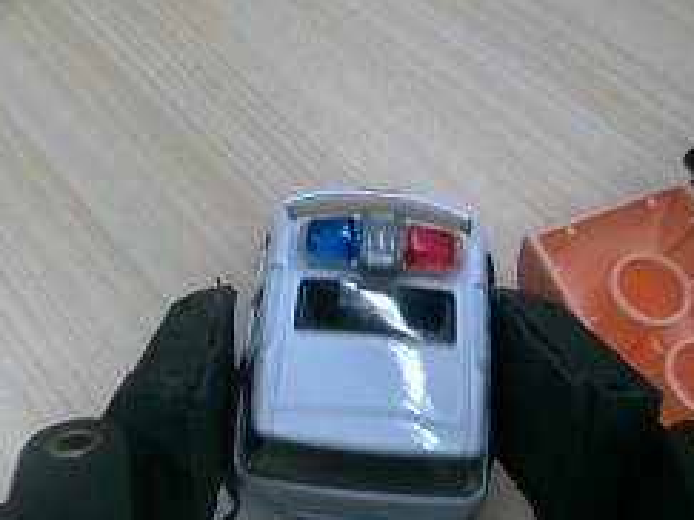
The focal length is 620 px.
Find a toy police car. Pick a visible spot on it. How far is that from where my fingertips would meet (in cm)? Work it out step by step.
Where the fingertips would meet: at (356, 330), depth ≈ 11.2 cm
Toy police car: at (361, 447), depth ≈ 7.6 cm
Ahead = object depth - fingertip depth = 7.6 - 11.2 = -3.6 cm
Right of the fingertips ≈ -0.2 cm
Down from the fingertips ≈ 1.2 cm
Straight-line distance = √(ahead² + right² + down²) = √((-3.6)² + (-0.2)² + 1.2²) = 3.8 cm
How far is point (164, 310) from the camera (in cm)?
12.7
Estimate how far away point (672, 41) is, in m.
0.154
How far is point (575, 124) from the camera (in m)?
0.144
